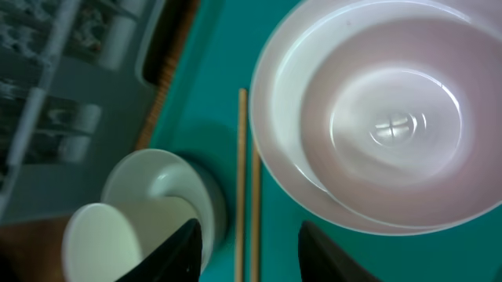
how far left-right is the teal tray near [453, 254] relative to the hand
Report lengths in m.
0.141 meters right, roughly.
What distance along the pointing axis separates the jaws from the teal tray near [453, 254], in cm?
Approximately 5.5 centimeters.
